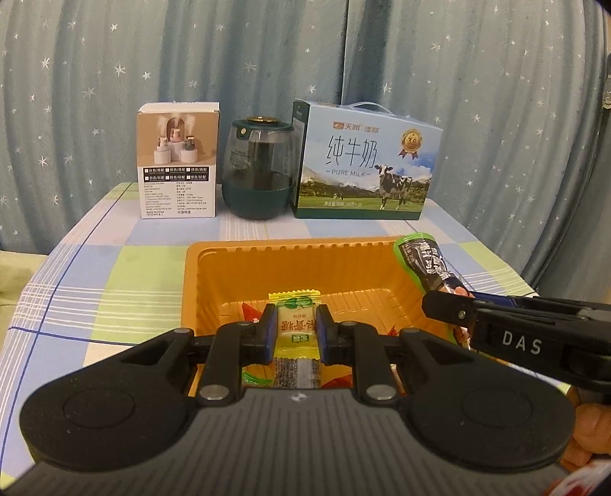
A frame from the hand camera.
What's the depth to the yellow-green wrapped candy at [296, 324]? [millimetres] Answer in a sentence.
It's 147 millimetres away.
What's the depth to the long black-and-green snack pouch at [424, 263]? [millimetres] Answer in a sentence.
It's 198 millimetres away.
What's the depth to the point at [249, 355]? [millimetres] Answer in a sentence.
It's 93 millimetres away.
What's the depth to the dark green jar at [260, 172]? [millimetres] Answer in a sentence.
It's 446 millimetres away.
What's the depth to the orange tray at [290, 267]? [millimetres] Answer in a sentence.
It's 315 millimetres away.
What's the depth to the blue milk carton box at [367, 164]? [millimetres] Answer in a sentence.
It's 489 millimetres away.
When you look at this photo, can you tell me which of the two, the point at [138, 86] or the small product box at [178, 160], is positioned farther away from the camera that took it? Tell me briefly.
Looks like the point at [138, 86].
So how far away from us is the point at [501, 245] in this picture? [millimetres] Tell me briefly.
Maybe 1000 millimetres.
